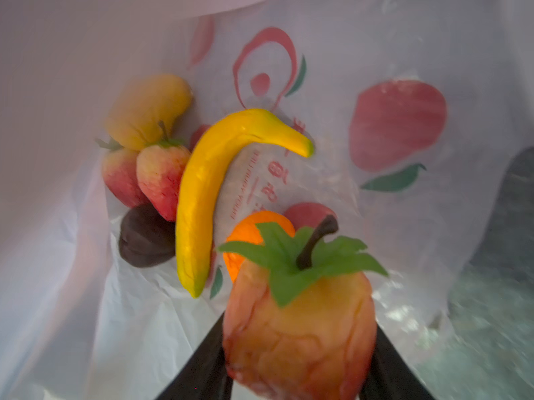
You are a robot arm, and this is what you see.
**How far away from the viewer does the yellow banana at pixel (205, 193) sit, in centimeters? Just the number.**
20

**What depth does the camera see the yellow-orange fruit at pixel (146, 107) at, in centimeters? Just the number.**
21

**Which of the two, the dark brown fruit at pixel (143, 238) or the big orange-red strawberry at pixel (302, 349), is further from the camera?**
dark brown fruit

